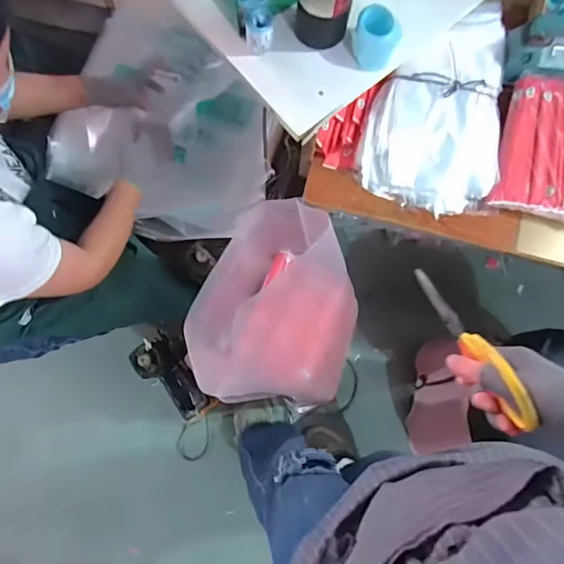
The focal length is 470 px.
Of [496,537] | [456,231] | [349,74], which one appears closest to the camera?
[496,537]

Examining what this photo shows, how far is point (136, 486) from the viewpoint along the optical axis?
49.15 inches

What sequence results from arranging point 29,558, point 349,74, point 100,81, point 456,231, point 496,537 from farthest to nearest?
point 29,558 > point 100,81 > point 456,231 > point 349,74 > point 496,537

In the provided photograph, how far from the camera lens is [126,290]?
0.977 m

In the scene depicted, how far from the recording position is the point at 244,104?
1002 millimetres

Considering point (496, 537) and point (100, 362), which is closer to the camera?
point (496, 537)

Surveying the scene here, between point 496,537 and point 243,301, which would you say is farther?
point 243,301

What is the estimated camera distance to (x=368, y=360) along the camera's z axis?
1284mm

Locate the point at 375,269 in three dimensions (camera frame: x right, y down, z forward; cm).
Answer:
(26.6, -3.8, 135.3)

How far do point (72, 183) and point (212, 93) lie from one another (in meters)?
0.370

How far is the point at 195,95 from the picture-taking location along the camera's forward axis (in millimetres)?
994

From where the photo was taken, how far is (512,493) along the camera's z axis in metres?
0.393

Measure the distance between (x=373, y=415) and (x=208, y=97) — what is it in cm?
88.4

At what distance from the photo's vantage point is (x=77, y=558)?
3.910ft

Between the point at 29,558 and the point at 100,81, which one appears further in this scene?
the point at 29,558

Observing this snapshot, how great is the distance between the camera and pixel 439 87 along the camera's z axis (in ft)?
2.634

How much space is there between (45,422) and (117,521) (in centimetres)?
32.3

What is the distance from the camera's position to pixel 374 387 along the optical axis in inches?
49.77

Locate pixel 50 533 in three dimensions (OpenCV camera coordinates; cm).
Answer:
(-60.4, 65.5, 120.4)

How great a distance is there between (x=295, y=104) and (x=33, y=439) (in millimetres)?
1098

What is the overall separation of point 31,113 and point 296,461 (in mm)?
851

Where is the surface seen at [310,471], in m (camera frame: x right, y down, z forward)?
(0.043, 0.288, 0.721)

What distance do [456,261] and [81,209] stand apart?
979 millimetres
